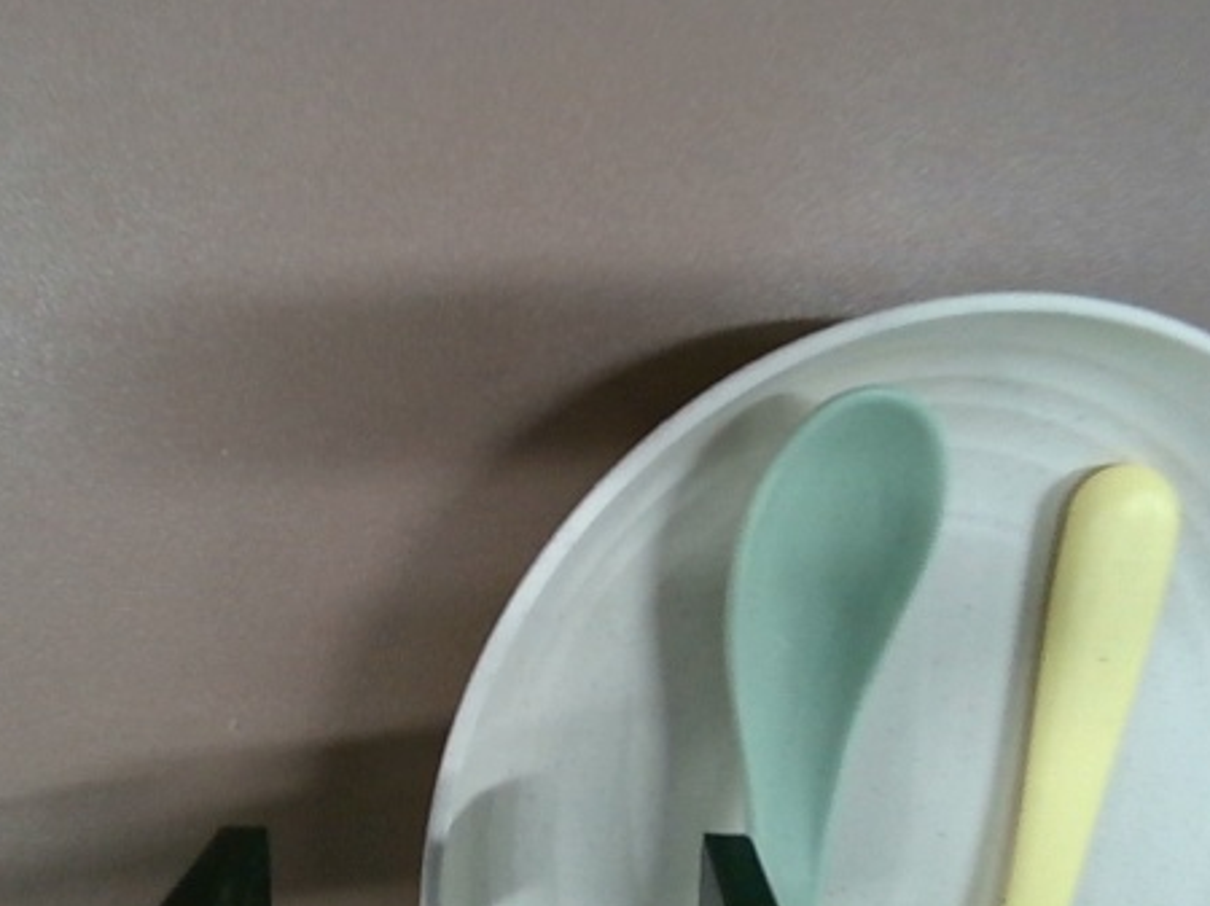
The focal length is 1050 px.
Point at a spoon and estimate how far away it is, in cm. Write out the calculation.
Location: (824, 606)
Edges: (748, 817), (885, 392)
Size in the image = sqrt((885 - 748)^2 + (817 - 392)^2) = 447 px
Physical size: about 7.8 cm
Depth = focal length * physical size / size in the image = 1050 * 7.8 / 447 = 18.3 cm
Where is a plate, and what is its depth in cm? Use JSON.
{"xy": [568, 783], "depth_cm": 18.9}
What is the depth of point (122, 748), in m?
0.17
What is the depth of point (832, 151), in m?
0.18
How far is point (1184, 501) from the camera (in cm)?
20.2
